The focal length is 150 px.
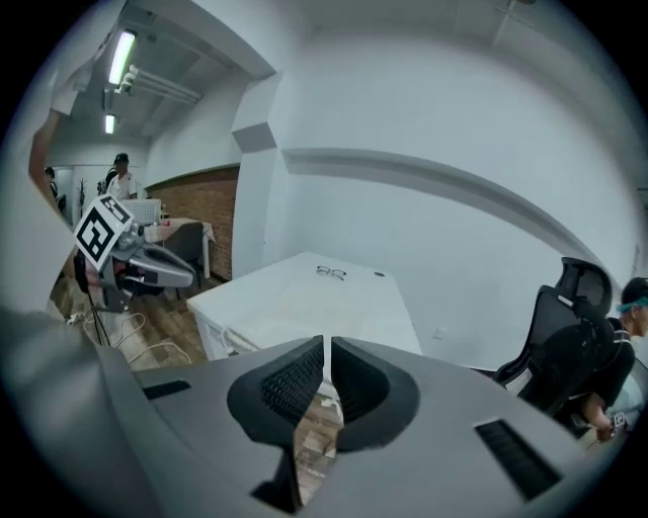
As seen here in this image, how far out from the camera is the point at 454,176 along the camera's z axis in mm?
753

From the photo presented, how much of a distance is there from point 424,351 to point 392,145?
1.547 m

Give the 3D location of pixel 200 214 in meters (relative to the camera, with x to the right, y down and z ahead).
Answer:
(-1.735, -0.631, 1.722)

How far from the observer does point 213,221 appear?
64.65 inches

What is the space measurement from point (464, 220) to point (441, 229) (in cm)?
17.5

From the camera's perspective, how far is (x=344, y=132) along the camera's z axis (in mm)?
821

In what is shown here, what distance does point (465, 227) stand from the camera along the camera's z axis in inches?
31.83

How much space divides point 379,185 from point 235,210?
3.910 ft

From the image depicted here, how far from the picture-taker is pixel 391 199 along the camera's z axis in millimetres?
952

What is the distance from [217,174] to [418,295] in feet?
7.946

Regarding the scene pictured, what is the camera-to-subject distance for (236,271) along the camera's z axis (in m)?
1.340

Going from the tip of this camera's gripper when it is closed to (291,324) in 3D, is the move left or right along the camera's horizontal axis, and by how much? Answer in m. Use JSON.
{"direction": "left", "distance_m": 0.079}

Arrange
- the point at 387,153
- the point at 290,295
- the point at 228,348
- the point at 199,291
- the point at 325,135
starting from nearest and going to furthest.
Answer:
1. the point at 228,348
2. the point at 290,295
3. the point at 387,153
4. the point at 325,135
5. the point at 199,291

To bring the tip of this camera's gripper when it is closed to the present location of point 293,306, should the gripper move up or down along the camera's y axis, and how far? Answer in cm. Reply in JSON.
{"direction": "down", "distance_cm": 7.6}

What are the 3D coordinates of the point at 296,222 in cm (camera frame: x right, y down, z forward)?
(-25.4, -31.7, 122.6)

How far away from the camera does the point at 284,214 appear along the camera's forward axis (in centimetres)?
124.5

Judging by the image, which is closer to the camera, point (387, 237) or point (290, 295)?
point (290, 295)

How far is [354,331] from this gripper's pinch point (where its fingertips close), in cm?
29.6

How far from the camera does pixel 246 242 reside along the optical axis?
3.990 feet

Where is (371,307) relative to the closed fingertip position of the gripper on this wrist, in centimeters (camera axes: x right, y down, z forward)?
(15.7, 10.5, 39.5)

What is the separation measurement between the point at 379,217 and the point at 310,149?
2.226 feet

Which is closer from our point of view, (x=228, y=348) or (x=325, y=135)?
(x=228, y=348)

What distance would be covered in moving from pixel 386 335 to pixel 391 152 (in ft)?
3.137

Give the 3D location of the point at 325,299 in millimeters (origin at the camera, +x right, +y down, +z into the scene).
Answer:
(-5, 128, 490)

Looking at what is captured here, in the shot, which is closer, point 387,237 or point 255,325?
point 255,325

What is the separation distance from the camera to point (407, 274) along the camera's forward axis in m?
1.008

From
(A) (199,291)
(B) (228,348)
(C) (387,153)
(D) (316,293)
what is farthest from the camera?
(A) (199,291)
